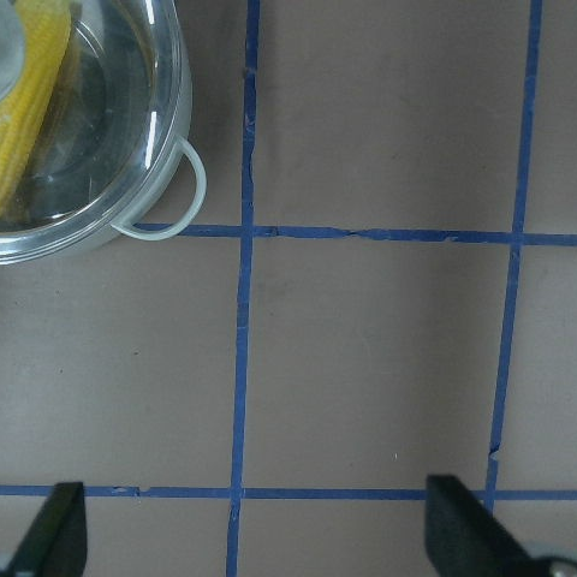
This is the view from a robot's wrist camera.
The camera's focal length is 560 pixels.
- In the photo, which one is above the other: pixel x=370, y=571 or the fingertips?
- The fingertips
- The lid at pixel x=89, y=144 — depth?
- 42.1 cm
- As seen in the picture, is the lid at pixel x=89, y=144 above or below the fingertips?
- Above
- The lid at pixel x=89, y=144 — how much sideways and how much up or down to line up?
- Left: 10.5 cm, up: 14.2 cm
